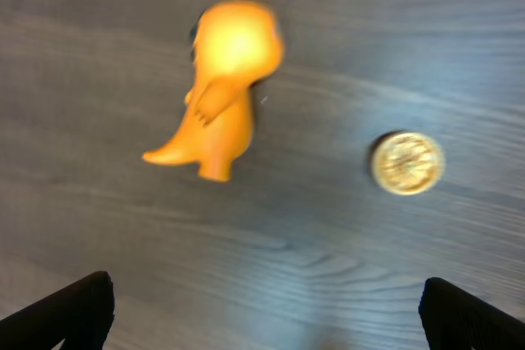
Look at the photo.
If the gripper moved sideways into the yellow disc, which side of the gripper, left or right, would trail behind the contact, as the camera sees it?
left
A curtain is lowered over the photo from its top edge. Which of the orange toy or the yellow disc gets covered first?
the orange toy
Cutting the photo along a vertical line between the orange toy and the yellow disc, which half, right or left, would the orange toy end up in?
left
